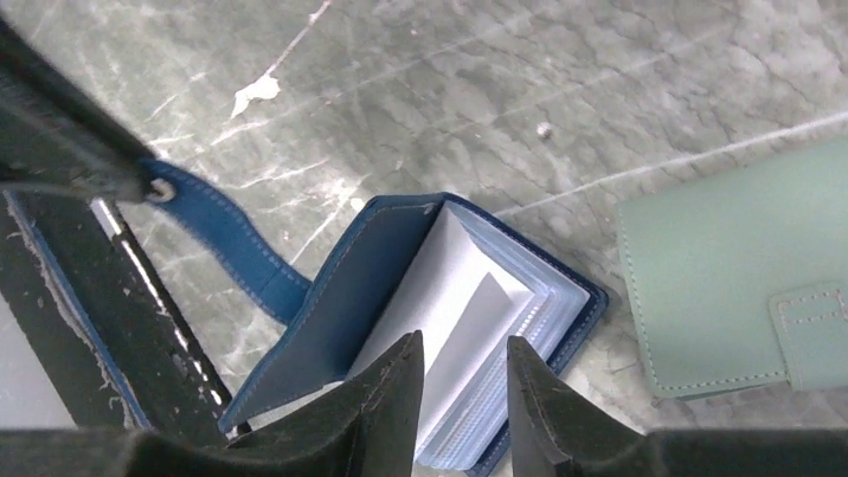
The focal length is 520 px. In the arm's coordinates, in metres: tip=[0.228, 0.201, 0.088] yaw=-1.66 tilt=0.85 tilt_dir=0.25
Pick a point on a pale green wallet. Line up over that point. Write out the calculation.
Pale green wallet: at (788, 284)
Spot straight below the gripper: (515, 320)
Gap right in the picture: about 0.090 m
Gap up in the picture: about 0.016 m
Picture right, in the arm's axes = (cos(yaw), sin(yaw)) = (cos(-1.66), sin(-1.66)) = (-0.089, -0.996)
Picture up, in the arm's axes = (-sin(yaw), cos(yaw)) = (0.996, -0.089)
Move = gap right * picture right + gap up * picture up = 0.090 * (-0.089, -0.996) + 0.016 * (0.996, -0.089) = (0.008, -0.091) m
Target = tip + move = (0.228, 0.201) + (0.008, -0.091) = (0.236, 0.110) m
Distance to move = sqrt(0.008^2 + (-0.091)^2) = 0.091 m
Lined up already (within 0.02 m)? 0.091 >= 0.02, so no
